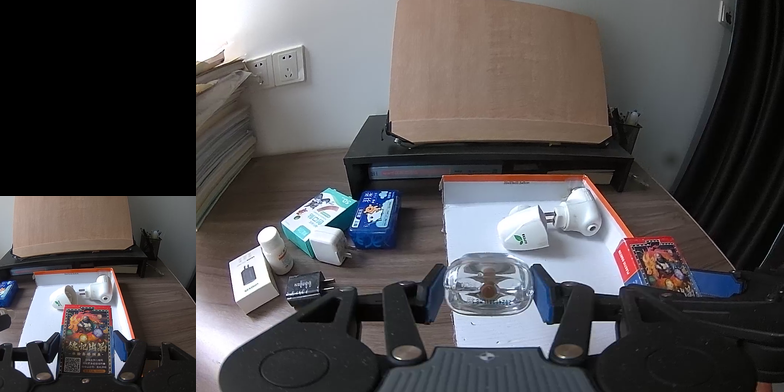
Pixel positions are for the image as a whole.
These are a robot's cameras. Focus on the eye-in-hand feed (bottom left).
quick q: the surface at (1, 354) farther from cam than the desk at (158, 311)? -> Nope
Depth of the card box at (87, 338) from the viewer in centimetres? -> 13.1 cm
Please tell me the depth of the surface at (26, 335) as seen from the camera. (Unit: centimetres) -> 27.7 cm
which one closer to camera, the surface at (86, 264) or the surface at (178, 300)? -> The surface at (178, 300)
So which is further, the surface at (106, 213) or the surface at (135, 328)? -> The surface at (106, 213)
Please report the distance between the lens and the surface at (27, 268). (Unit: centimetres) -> 45.2 cm
